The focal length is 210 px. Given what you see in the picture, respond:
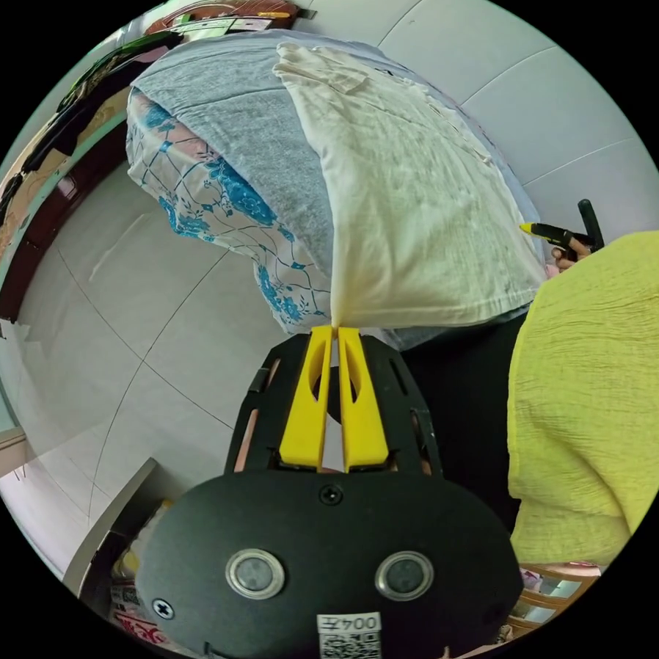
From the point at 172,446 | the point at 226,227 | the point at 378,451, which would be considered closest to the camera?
the point at 378,451

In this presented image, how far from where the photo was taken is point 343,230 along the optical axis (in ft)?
0.591

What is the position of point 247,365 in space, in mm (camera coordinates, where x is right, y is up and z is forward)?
(-464, -200, 1111)

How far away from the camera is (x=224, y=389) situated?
106.2 centimetres

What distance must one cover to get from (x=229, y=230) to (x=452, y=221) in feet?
1.121

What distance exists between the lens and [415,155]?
0.276 m

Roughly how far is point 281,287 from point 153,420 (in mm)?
1287

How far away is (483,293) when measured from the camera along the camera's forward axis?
274mm

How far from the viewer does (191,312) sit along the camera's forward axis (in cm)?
102.5

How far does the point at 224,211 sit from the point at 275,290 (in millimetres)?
159

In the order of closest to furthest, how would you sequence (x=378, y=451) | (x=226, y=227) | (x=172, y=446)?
(x=378, y=451) → (x=226, y=227) → (x=172, y=446)

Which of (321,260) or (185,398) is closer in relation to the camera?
(321,260)

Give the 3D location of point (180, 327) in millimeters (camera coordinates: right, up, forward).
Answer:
(-845, 14, 1002)

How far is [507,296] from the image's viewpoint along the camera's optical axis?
0.308 m

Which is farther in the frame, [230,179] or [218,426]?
[218,426]

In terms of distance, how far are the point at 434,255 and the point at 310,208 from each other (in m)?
0.164

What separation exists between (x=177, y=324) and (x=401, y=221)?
123.2cm

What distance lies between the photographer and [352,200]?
18.4 cm

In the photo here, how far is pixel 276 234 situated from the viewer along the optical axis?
0.231 meters

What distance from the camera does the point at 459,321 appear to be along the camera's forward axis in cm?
25.6

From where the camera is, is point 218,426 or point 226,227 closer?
point 226,227

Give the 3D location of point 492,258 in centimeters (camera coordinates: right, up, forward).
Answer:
(31.2, 13.7, 31.0)

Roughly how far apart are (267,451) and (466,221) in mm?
423
